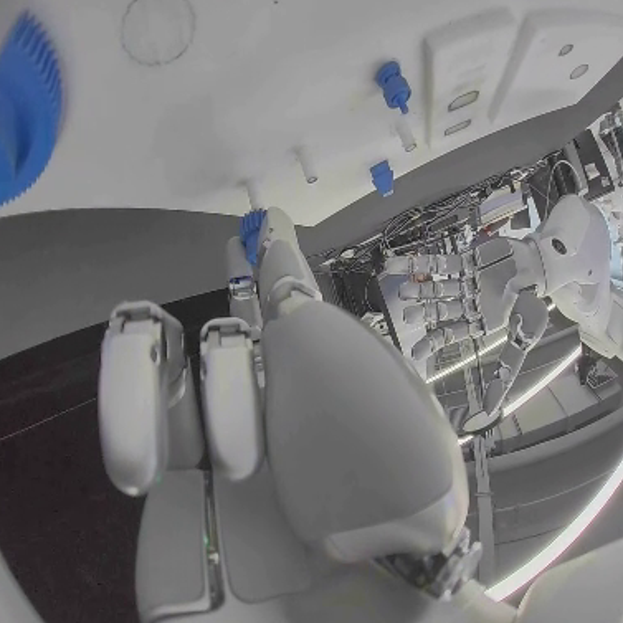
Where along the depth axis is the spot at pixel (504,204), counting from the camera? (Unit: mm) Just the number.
576

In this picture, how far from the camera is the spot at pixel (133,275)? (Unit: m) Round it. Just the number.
0.18

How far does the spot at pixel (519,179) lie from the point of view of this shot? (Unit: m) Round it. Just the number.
0.39

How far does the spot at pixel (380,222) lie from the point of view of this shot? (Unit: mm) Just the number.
495

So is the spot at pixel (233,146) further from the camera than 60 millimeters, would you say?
yes

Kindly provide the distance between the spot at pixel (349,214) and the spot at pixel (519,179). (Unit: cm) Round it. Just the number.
53

